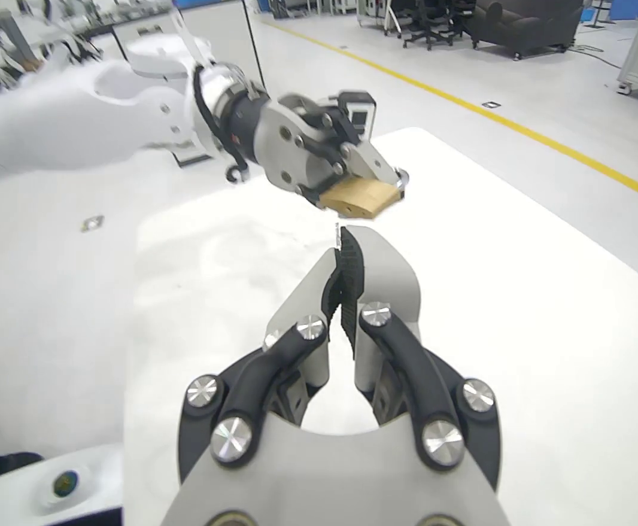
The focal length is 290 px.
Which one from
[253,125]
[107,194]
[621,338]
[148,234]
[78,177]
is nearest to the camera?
[253,125]

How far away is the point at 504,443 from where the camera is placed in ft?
0.75

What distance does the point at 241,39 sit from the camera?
1.60 meters

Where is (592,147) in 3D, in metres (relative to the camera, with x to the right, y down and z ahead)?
(1.682, -0.703, 1.563)

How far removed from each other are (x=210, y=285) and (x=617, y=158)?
88.69 inches

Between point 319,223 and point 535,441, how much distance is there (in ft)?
1.18

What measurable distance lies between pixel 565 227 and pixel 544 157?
5.449 ft

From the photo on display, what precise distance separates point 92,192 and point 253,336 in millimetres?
2524

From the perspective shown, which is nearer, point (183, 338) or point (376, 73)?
point (183, 338)

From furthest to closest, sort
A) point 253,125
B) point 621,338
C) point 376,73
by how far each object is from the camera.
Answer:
1. point 376,73
2. point 621,338
3. point 253,125

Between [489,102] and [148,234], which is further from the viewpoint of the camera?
[489,102]

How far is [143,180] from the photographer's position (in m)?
2.13

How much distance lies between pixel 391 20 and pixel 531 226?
5.08 meters

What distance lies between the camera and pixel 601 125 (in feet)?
5.60

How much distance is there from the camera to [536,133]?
5.709ft

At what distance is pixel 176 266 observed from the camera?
446 mm

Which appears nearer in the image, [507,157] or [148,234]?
[148,234]

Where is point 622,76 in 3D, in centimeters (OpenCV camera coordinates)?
(244.7, -149.3, 191.9)

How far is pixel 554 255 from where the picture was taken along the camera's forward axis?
343mm

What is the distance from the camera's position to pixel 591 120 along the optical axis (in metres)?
1.76

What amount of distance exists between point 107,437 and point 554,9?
15.607 ft

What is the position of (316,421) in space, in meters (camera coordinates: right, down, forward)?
(-0.001, 0.147, 0.268)

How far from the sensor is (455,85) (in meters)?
2.46
